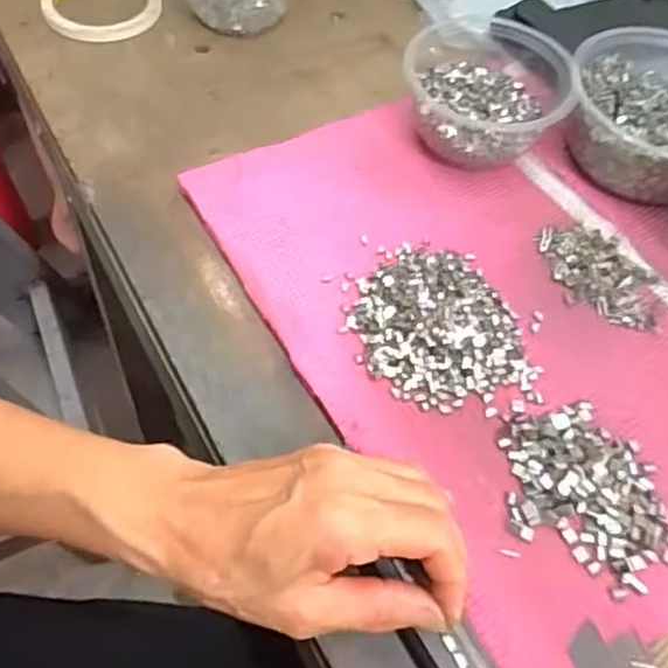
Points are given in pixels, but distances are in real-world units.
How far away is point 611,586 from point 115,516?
0.762ft

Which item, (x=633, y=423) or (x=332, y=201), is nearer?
(x=633, y=423)

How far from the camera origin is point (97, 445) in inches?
12.40

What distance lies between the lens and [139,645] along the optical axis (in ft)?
1.64

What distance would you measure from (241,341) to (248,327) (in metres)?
0.01

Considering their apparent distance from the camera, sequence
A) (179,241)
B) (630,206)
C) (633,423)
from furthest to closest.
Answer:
(630,206) → (179,241) → (633,423)

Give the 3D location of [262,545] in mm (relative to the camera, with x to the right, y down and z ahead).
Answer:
(-28, 80, 273)

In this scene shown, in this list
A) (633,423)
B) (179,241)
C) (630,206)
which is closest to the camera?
(633,423)

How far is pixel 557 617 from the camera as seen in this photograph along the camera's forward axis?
0.34 meters

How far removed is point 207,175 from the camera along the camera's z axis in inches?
17.59

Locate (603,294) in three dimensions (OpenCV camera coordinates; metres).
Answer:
(0.166, -0.026, 0.429)

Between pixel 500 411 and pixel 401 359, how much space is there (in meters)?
0.06

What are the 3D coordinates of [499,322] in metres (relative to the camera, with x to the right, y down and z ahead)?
(0.097, -0.008, 0.408)

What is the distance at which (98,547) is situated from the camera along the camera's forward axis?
0.29m

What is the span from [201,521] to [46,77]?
1.288ft

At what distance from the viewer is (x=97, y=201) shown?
1.472 feet

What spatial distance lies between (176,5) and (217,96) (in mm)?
132

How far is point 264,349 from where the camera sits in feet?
1.33

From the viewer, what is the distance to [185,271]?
1.384 feet

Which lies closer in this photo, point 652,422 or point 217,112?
point 652,422

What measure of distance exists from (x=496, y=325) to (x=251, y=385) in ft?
0.48

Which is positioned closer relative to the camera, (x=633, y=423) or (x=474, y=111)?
(x=633, y=423)

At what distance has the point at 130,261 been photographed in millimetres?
425
